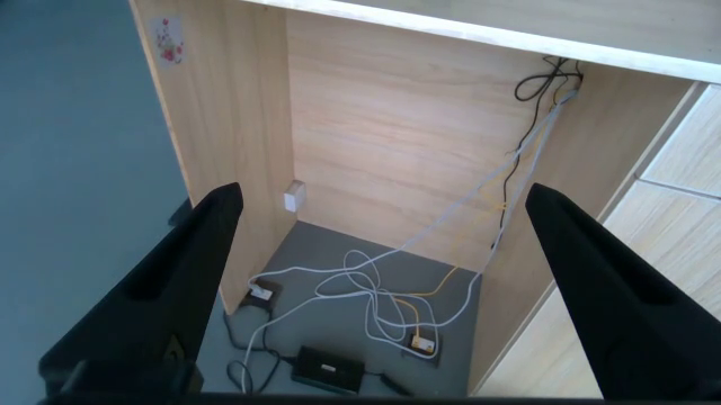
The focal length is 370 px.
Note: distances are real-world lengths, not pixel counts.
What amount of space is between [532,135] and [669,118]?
0.519 metres

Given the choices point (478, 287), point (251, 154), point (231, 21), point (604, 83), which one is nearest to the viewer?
point (604, 83)

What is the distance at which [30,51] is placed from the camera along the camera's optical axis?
218.8 cm

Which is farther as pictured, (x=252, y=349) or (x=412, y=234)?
(x=412, y=234)

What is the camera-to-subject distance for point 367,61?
96.9 cm

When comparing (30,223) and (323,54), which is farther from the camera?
(30,223)

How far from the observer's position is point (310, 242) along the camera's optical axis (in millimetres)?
1376

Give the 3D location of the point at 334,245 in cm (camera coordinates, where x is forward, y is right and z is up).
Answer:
(136.8, -9.4, -14.1)

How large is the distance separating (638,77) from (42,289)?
164.9cm

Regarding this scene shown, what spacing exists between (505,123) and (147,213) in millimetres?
1331

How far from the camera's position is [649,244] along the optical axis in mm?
519

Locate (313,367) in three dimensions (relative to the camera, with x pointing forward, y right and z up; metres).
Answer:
(1.038, -0.128, -0.450)

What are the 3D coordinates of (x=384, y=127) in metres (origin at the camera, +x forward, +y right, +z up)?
(1.080, 0.074, 0.234)

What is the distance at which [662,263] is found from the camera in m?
0.535

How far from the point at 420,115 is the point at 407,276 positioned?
1.849 ft

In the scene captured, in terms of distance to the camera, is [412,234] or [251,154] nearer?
[251,154]

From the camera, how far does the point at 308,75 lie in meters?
1.044

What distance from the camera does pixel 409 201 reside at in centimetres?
123.1

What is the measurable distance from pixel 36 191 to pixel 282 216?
3.477ft

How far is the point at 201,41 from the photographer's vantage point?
0.696 m

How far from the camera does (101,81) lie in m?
2.005

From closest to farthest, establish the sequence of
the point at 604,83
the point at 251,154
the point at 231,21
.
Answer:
the point at 604,83, the point at 231,21, the point at 251,154

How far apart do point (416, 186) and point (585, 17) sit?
751mm
